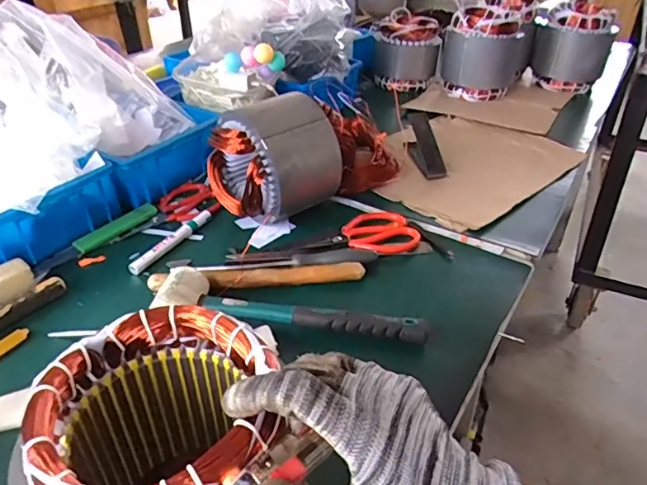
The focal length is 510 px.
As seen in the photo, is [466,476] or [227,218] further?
[227,218]

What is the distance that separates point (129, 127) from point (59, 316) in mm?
337

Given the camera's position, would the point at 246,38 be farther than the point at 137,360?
Yes

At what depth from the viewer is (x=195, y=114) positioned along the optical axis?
82.9cm

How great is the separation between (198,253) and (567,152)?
0.64 m

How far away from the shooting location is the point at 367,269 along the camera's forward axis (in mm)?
619

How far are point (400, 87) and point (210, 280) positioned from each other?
712 mm

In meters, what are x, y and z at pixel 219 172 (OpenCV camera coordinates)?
(-0.145, -0.097, 0.711)

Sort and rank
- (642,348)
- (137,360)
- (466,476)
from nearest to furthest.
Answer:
(466,476)
(137,360)
(642,348)

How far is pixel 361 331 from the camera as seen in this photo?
0.52 metres

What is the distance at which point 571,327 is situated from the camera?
151.1cm

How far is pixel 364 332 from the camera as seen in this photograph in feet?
1.71

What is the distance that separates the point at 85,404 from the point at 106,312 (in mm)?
292

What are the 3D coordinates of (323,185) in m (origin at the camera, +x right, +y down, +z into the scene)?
(0.001, -0.076, 0.685)

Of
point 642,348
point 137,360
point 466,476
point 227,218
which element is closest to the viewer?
point 466,476

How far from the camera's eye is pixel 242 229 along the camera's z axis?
699 millimetres

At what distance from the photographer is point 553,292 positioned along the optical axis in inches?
66.42

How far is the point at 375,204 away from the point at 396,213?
0.05 meters

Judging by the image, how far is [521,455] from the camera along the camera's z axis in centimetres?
120.9

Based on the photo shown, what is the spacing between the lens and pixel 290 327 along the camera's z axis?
53.4 cm

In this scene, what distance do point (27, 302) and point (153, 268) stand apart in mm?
140

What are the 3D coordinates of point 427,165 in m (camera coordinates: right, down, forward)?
(0.169, -0.125, 0.828)
